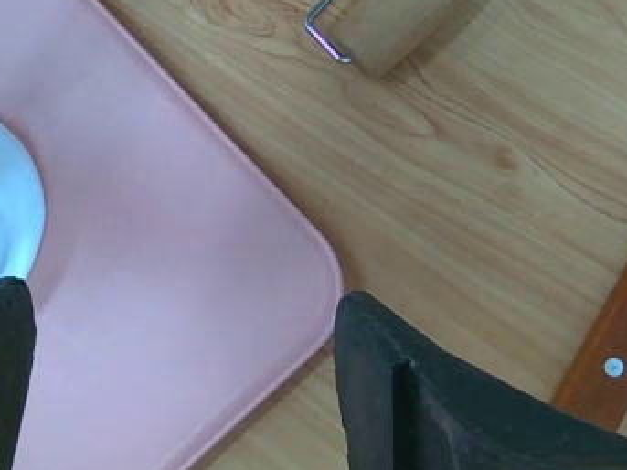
The spot at (169,366) sits 13.9 inches from the camera.
The estimated depth of the spot at (134,273) from the camera is 14.1 inches.
The spot at (538,66) is at a depth of 13.2 inches.
The Euclidean distance from the spot at (273,39) to the spot at (445,189) measures 4.0 inches.
In camera coordinates, the spot at (53,445) has a depth of 14.2 inches.
As the crow flies, the spot at (169,366) to the spot at (538,66) is 8.1 inches.
From the lens, the spot at (110,299) is about 14.1 inches away.
